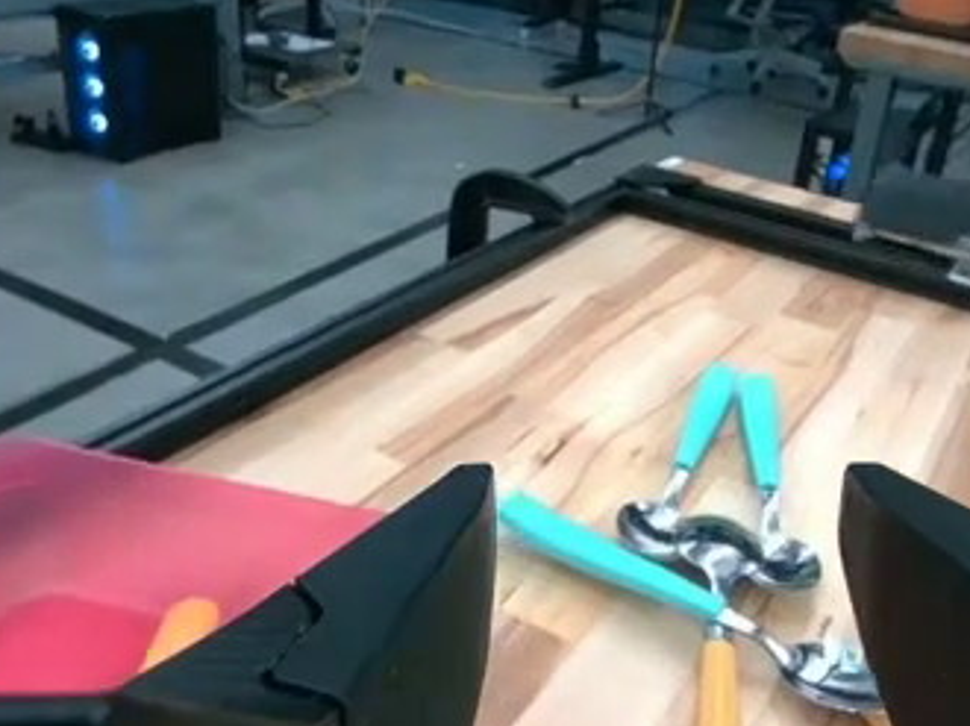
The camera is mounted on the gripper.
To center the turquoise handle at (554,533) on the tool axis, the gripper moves 2.3 centimeters to the left and 17.0 centimeters down.
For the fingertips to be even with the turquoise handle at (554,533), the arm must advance 27.4 centimeters.
